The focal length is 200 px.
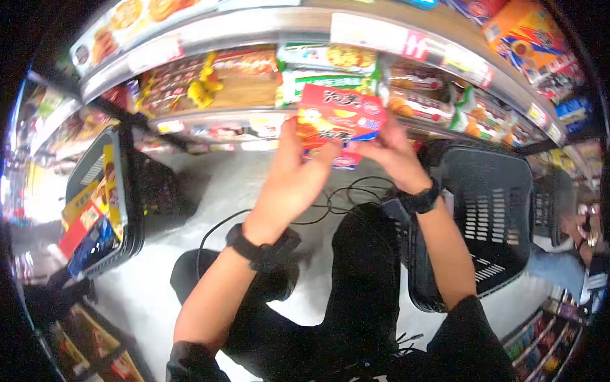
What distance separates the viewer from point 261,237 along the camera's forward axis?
0.204 metres

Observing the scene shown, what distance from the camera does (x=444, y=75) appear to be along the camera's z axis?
1.189ft

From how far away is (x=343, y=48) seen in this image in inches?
11.56

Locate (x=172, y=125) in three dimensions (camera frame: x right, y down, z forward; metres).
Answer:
(-0.359, -0.181, 0.441)

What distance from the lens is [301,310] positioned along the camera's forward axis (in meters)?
0.741

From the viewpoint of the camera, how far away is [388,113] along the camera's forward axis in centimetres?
28.7

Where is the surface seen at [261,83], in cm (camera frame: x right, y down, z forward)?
(-10.2, -25.0, 41.6)

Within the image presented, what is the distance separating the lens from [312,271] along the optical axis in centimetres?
74.2

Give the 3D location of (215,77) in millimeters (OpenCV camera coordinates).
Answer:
(-220, -277, 399)

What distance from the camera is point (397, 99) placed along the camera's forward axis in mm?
367

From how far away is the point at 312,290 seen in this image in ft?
2.425

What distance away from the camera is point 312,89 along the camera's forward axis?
24.7cm
